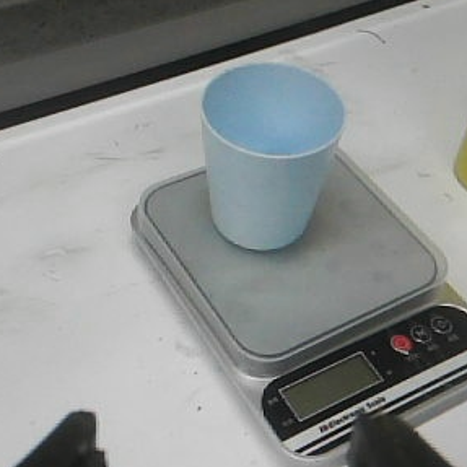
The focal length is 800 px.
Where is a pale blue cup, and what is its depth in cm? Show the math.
Location: (272, 117)
Opposite edges: (273, 64), (273, 248)
Apparent span = 248 − 64 = 184 px
Physical span ≈ 9.9 cm
Depth = focal length × physical span ÷ apparent span = 800 × 9.9 ÷ 184 = 43.0 cm
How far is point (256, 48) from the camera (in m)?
0.655
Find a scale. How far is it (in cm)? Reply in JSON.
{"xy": [337, 326], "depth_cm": 42.8}
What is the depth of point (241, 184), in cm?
40.7
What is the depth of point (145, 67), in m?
0.605
